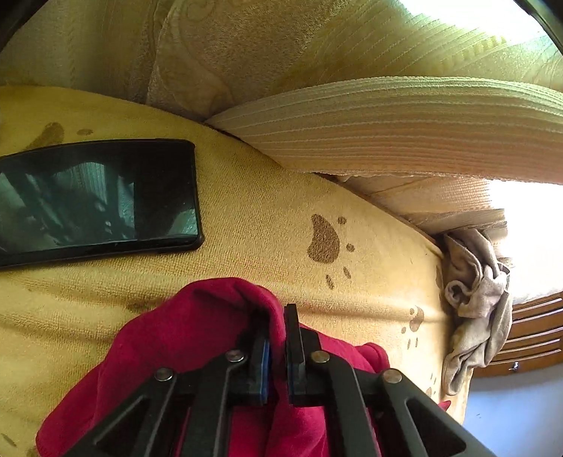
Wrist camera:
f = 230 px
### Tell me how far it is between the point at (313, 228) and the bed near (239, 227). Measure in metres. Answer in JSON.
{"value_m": 0.065}

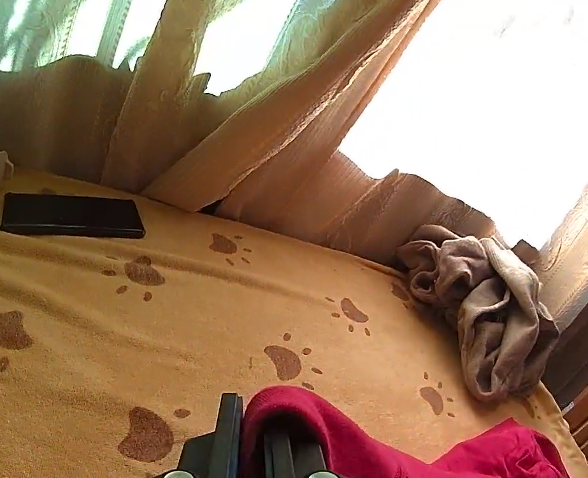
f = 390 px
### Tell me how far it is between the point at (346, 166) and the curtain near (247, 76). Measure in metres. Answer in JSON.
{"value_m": 0.184}

